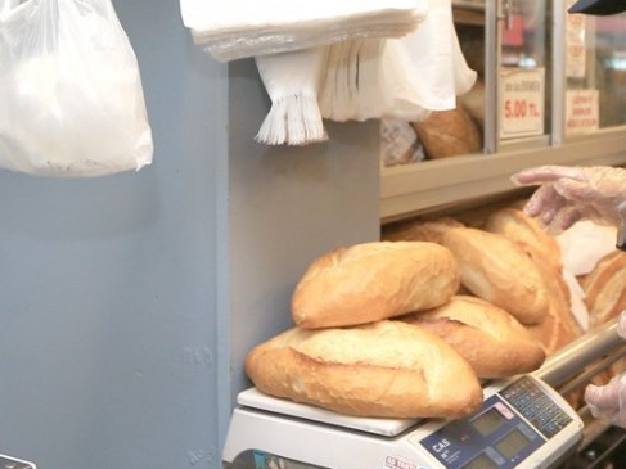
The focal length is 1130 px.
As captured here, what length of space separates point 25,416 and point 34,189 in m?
0.35

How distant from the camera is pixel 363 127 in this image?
1797mm

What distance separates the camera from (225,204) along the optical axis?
5.07 ft

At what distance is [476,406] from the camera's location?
4.78 ft

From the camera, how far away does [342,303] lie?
1.54 metres

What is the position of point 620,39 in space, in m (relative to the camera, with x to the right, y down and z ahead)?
(0.89, -0.57, 3.25)

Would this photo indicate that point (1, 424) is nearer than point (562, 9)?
Yes

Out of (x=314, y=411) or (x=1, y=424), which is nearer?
(x=314, y=411)

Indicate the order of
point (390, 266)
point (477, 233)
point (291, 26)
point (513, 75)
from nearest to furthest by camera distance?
point (291, 26) → point (390, 266) → point (477, 233) → point (513, 75)

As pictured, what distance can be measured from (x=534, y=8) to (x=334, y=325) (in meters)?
1.32

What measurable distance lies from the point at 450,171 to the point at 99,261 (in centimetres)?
75

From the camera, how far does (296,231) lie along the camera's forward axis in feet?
5.49

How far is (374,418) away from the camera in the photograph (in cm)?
145

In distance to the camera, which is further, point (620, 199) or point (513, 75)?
point (513, 75)

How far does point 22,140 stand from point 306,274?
17.6 inches

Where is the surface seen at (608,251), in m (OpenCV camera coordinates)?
(0.67, 0.04, 2.50)

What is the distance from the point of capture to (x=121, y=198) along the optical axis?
1.64 m

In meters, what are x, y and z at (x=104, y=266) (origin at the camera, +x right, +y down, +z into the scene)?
(-0.29, 0.05, 1.67)

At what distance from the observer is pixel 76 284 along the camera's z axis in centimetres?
170

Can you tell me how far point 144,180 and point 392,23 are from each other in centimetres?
44

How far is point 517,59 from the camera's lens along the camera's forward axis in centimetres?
247

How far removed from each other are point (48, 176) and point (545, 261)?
1095mm

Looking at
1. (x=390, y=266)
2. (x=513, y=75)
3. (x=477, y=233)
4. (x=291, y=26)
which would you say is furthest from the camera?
(x=513, y=75)
